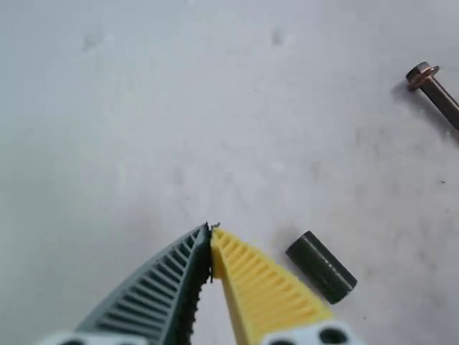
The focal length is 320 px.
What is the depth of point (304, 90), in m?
0.218
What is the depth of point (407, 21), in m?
0.239
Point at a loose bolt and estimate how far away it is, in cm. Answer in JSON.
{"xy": [434, 88], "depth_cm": 20.2}
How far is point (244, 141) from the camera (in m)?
0.204
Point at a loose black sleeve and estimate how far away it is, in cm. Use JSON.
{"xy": [322, 267], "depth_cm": 16.0}
